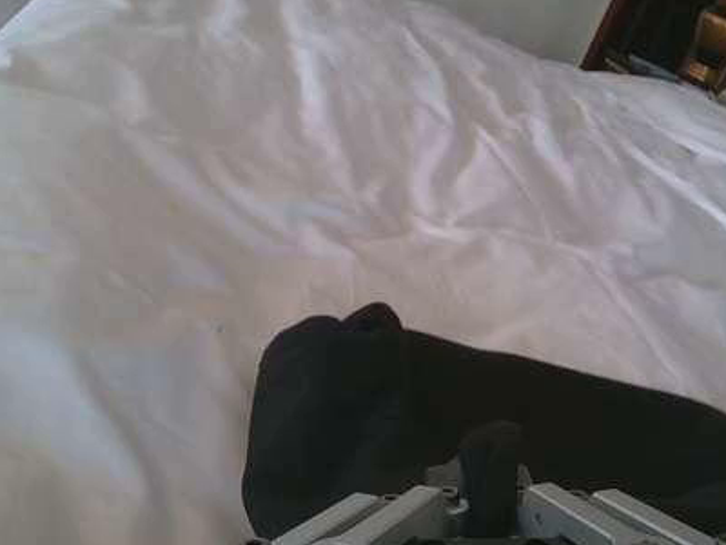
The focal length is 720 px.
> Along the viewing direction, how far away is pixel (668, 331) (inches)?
20.6 inches
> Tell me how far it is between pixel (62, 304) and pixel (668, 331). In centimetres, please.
41.6 centimetres
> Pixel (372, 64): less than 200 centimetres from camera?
yes
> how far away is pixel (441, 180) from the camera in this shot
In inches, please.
27.0 inches
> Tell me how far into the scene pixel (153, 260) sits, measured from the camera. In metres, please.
0.372 metres
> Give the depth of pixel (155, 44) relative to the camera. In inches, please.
26.0 inches
